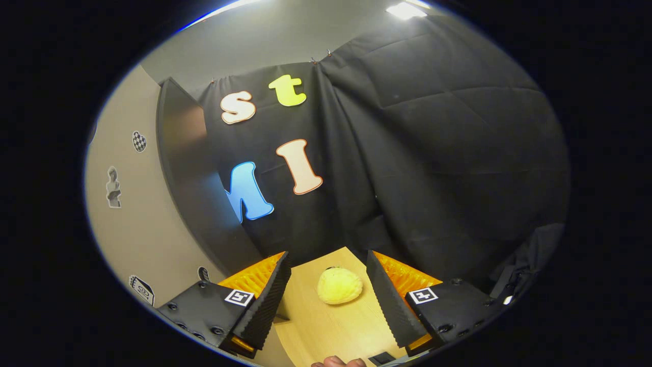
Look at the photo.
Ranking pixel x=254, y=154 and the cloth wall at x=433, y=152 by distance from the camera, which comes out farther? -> pixel x=254, y=154
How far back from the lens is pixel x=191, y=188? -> around 28.0 cm
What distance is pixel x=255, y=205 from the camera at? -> around 71.0 cm
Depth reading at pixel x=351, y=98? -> around 75.1 cm
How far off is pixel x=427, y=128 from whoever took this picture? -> around 52.2 cm
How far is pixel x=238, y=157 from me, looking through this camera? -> around 68.7 cm
